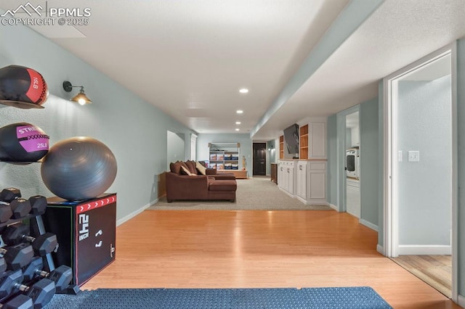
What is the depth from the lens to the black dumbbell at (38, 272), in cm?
173.0
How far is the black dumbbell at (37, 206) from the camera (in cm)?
170.5
